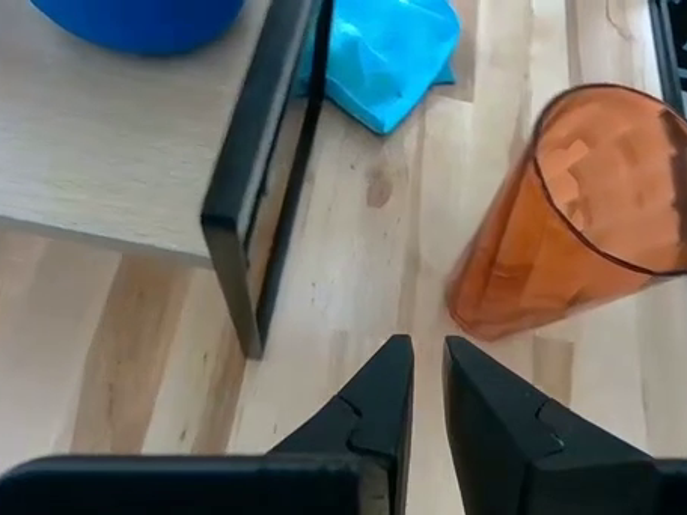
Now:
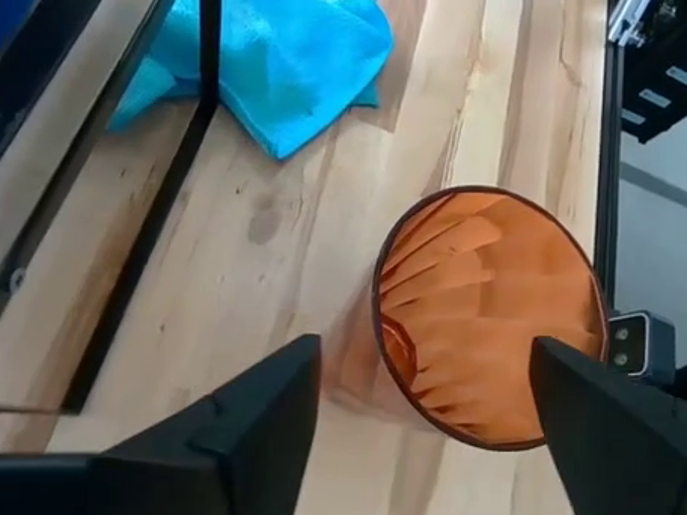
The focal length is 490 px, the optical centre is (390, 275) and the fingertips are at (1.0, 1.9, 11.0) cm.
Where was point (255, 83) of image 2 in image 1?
[354, 75]
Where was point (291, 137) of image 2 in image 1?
[390, 115]
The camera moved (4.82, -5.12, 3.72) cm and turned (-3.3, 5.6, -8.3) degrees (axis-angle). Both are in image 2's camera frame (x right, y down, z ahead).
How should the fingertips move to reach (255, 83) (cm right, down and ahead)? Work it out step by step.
Same point in image 1: (354, 75)
Lens distortion: small
With the camera's turn undone = (354, 75) rotated by (3.3, -5.6, 8.3) degrees = (336, 32)
Disparity in x = 336 − 255 = 81 px
Pixels from centre = 336 − 390 = -54 px
Depth = (focal length × move right − pixels from centre × move ahead) ÷ disparity = (490 × 4.82 − (-54) × 3.72) ÷ 81 = (2361.8 − (-200.88)) ÷ 81 = 2562.68 ÷ 81 = 31.6 cm
Right of the camera ≈ -8.8 cm
Down from the camera ≈ -12.5 cm
Offset = (right, down, depth) − fingertips = (-8.8, -12.5, 31.6) − (1.0, 1.9, 11.0) = (-9.8, -14.4, 20.6) cm
Between the fingers? no
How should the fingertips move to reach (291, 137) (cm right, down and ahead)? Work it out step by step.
Same point in image 1: (390, 115)
Lens distortion: small
With the camera's turn undone = (390, 115) rotated by (3.3, -5.6, 8.3) degrees = (367, 81)
Disparity in x = 367 − 291 = 76 px
Pixels from centre = 367 − 390 = -23 px
Depth = (focal length × move right − pixels from centre × move ahead) ÷ disparity = (490 × 4.82 − (-23) × 3.72) ÷ 76 = (2361.8 − (-85.56)) ÷ 76 = 2447.36 ÷ 76 = 32.2 cm
Right of the camera = (x − centre x) × depth ÷ focal length = (291 − 390) × 32.2 ÷ 490 = -6.5 cm
Down from the camera = (y − centre y) × depth ÷ focal length = (137 − 275) × 32.2 ÷ 490 = -9.1 cm
Offset = (right, down, depth) − fingertips = (-6.5, -9.1, 32.2) − (1.0, 1.9, 11.0) = (-7.5, -11.0, 21.2) cm
Between the fingers? no
